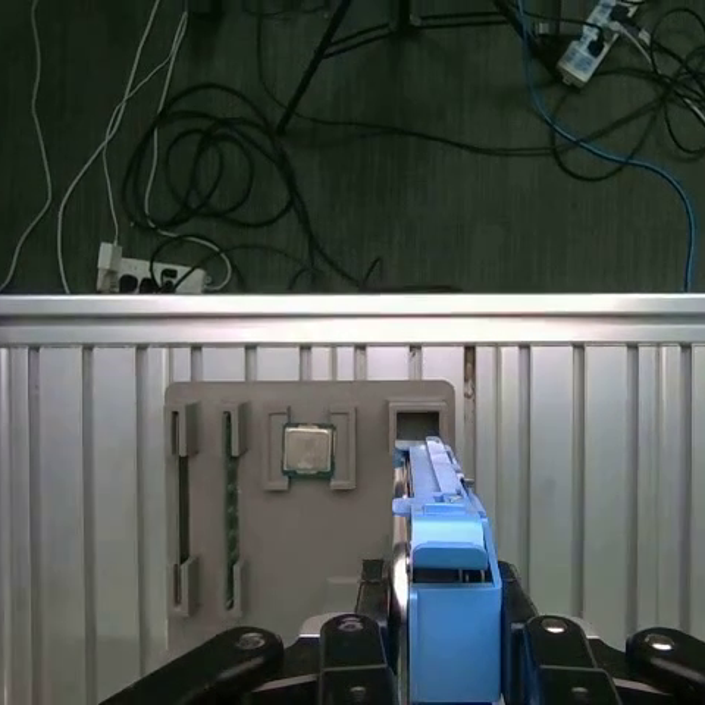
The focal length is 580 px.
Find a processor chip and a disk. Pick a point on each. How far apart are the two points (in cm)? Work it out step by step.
Processor chip: pixel (307, 451), depth ≈ 40.3 cm
Disk: pixel (439, 508), depth ≈ 14.6 cm
Difference across the image ≈ 8.0 cm
Depth difference = 40.3 - 14.6 = 25.7 cm
Total distance = √(difference across the image² + depth difference²) = √(8.0² + 25.7²) = 26.9 cm
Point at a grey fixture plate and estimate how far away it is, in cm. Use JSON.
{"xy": [221, 508], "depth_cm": 41.1}
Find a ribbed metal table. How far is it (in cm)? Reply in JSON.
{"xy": [638, 483], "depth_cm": 42.7}
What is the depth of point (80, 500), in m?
0.423
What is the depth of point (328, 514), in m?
0.415
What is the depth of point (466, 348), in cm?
42.9
